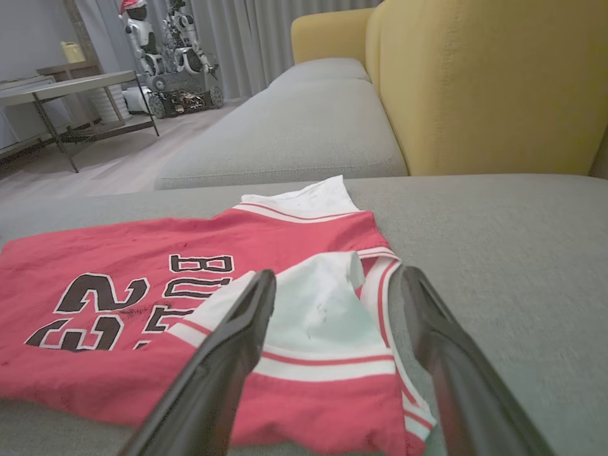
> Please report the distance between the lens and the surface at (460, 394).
0.060 m.
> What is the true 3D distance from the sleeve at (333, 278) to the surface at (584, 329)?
0.180 m.
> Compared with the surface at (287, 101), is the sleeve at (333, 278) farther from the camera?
No.
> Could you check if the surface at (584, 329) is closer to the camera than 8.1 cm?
No.
